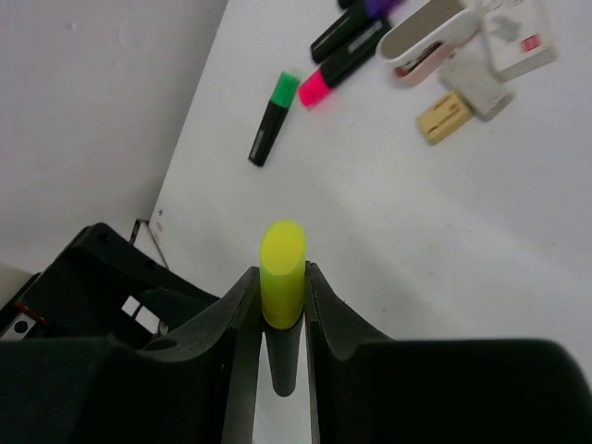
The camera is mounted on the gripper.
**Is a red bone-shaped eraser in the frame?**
no

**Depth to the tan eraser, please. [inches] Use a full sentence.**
In this image, the depth of the tan eraser is roughly 9.8 in.

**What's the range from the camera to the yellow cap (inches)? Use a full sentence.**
Looking through the camera, the yellow cap is about 4.8 in away.

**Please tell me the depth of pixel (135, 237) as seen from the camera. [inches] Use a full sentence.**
In this image, the depth of pixel (135, 237) is roughly 27.1 in.

